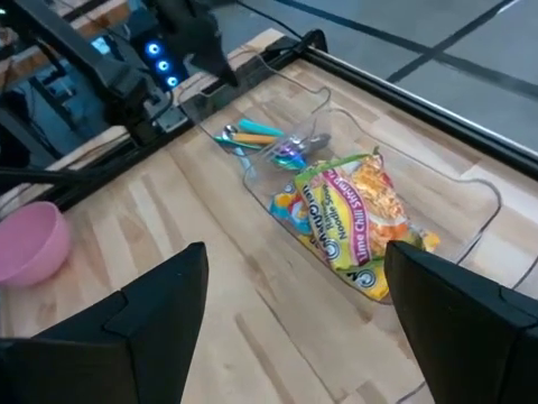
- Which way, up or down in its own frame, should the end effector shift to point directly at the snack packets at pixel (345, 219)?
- down
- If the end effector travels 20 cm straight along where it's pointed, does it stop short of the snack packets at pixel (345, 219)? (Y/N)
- Y
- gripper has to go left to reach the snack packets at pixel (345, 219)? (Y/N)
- N
